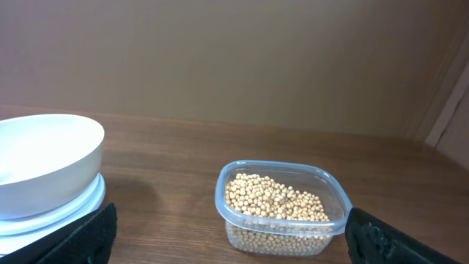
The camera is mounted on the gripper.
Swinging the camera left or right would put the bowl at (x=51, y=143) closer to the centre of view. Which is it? left
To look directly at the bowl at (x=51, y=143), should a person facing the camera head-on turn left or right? right
